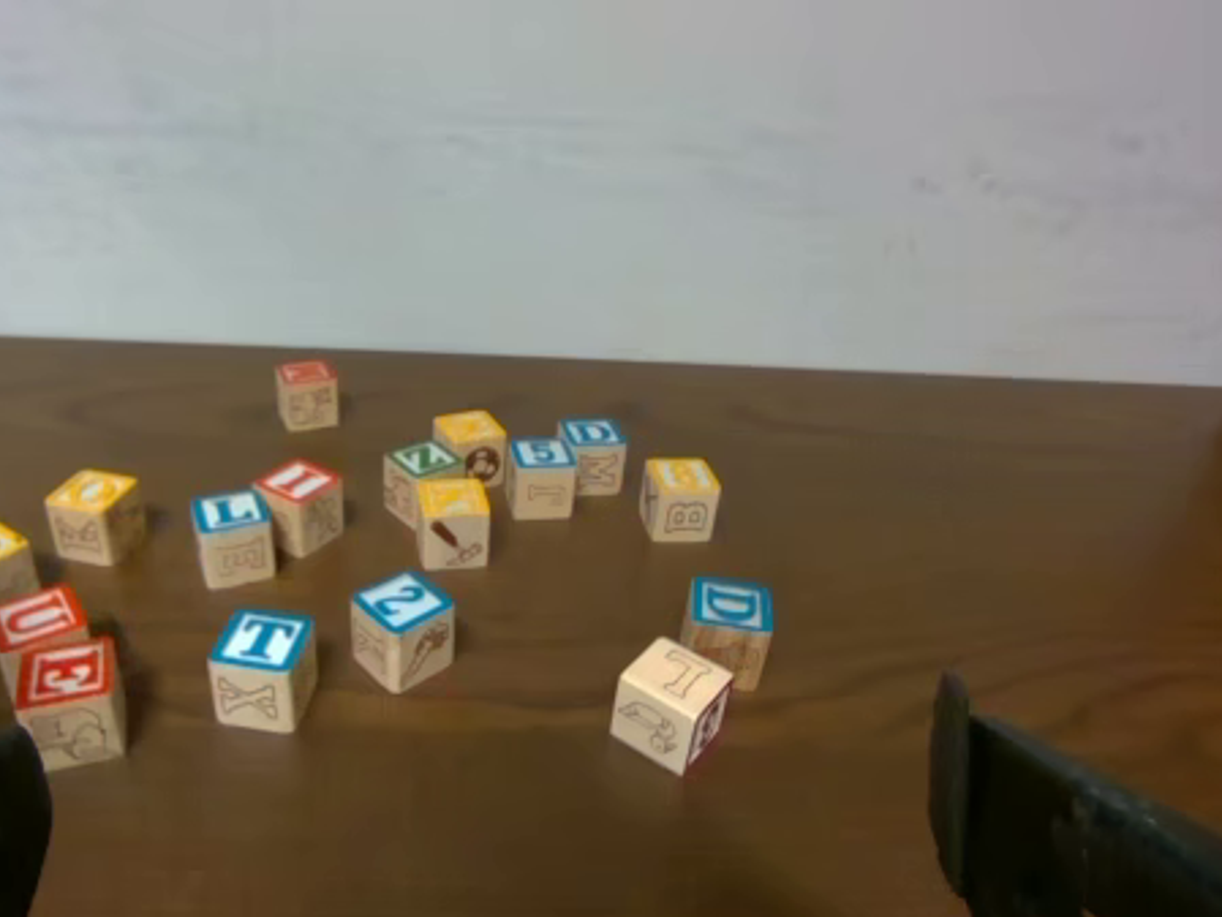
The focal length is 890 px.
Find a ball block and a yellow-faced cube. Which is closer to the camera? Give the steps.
Ball block: pixel (262, 670), depth ≈ 30.3 cm
Yellow-faced cube: pixel (681, 485), depth ≈ 42.4 cm
Comparison: 30.3 < 42.4
Closer to the camera: ball block
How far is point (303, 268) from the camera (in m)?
0.592
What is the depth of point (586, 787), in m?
0.306
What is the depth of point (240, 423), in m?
0.519
